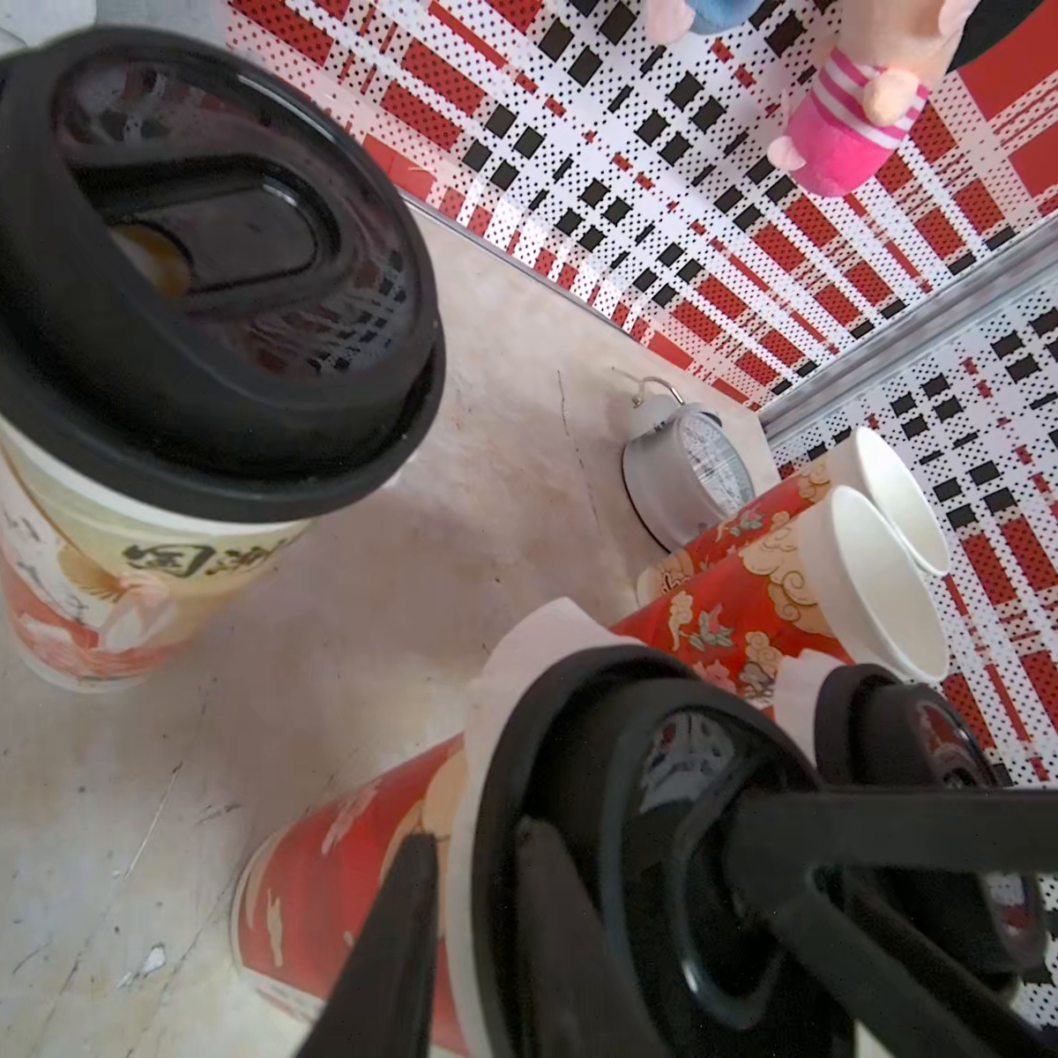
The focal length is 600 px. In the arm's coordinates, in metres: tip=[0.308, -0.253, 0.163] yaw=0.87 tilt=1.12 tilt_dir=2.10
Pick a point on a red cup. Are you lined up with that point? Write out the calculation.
Red cup: pixel (324, 878)
Going straight down, the gripper lands at: (473, 858)
Gap right in the picture ≈ 0.006 m (measured parallel to the ground, though from here the point appears left of the landing spot)
Gap up in the picture ≈ 0.000 m
Picture right, in the arm's axes = (cos(yaw), sin(yaw)) = (cos(0.87), sin(0.87)) = (0.645, 0.764)
Picture up, in the arm's axes = (-sin(yaw), cos(yaw)) = (-0.764, 0.645)
Move = gap right × picture right + gap up × picture up = 0.006 × (0.645, 0.764) + 0.000 × (-0.764, 0.645) = (0.004, 0.005) m
Target = tip + move = (0.308, -0.253) + (0.004, 0.005) = (0.312, -0.248) m
Distance to move = √(0.004² + 0.005²) = 0.006 m
Lined up (within 0.02 m)? 0.006 < 0.02, so yes
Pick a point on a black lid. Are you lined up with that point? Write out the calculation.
Black lid: pixel (672, 758)
Going straight down, the gripper lands at: (473, 858)
Gap right in the picture ≈ 0.027 m
Gap up in the picture ≈ 0.013 m
Picture right, in the arm's axes = (cos(yaw), sin(yaw)) = (cos(0.87), sin(0.87)) = (0.645, 0.764)
Picture up, in the arm's axes = (-sin(yaw), cos(yaw)) = (-0.764, 0.645)
Move = gap right × picture right + gap up × picture up = 0.027 × (0.645, 0.764) + 0.013 × (-0.764, 0.645) = (0.007, 0.029) m
Target = tip + move = (0.308, -0.253) + (0.007, 0.029) = (0.315, -0.224) m
Distance to move = √(0.007² + 0.029²) = 0.030 m
Lined up (within 0.02 m)? 0.030 ≥ 0.02, so no
